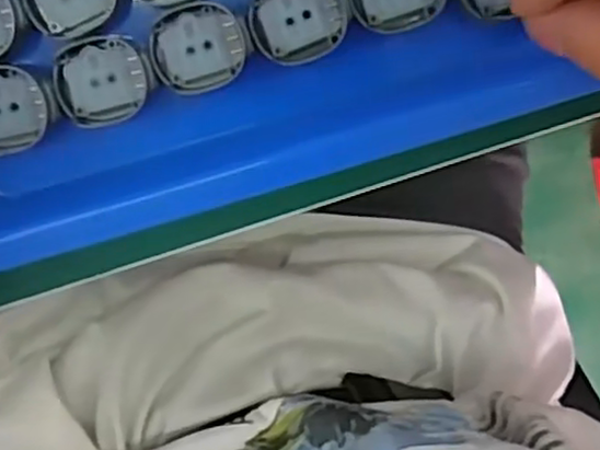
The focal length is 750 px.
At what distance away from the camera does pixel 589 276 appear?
39.20 inches

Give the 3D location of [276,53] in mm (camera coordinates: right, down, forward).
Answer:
(-7, -51, 218)

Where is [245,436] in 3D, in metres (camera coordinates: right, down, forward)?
(-0.022, 0.084, 0.309)

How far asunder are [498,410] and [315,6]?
18.7cm

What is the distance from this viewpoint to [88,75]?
21.6 centimetres

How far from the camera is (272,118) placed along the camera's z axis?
0.736ft

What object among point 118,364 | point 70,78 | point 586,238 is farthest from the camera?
point 586,238

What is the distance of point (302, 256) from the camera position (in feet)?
1.239

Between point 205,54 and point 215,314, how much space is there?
16.6 centimetres

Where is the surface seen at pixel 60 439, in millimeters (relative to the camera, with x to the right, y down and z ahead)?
(-103, 91, 330)

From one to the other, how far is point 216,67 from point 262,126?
23 millimetres

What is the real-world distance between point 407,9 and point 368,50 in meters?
0.017

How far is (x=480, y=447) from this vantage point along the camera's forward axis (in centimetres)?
26.7

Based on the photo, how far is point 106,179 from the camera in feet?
0.747

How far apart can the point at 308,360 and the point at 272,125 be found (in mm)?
148

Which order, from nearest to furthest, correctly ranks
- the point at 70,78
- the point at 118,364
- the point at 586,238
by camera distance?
the point at 70,78, the point at 118,364, the point at 586,238

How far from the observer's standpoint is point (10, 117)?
0.218 meters

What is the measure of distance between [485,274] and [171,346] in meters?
0.157

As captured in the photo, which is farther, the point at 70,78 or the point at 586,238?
the point at 586,238

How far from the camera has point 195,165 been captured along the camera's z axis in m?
0.229

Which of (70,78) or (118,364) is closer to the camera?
(70,78)

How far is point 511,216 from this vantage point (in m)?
0.443
